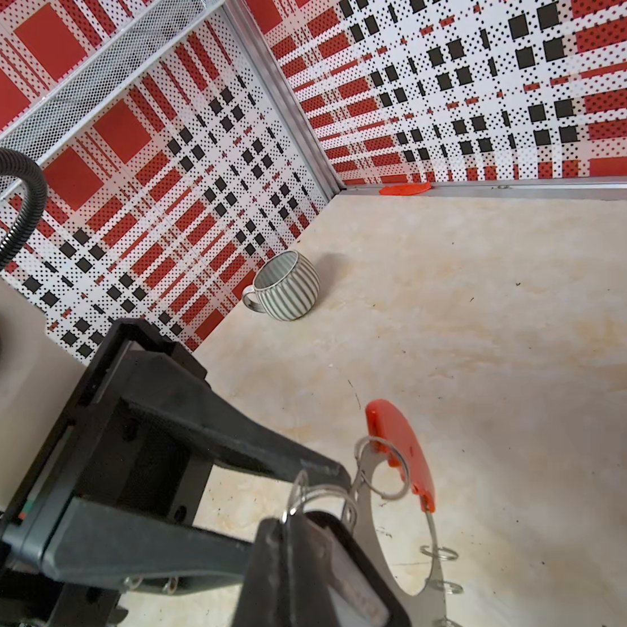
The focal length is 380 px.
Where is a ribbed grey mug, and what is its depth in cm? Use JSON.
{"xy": [284, 288], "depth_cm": 56.6}
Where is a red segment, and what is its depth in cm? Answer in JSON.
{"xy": [43, 31], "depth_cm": 57.0}
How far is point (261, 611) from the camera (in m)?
0.065
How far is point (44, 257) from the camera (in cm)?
64.4
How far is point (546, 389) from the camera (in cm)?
33.4
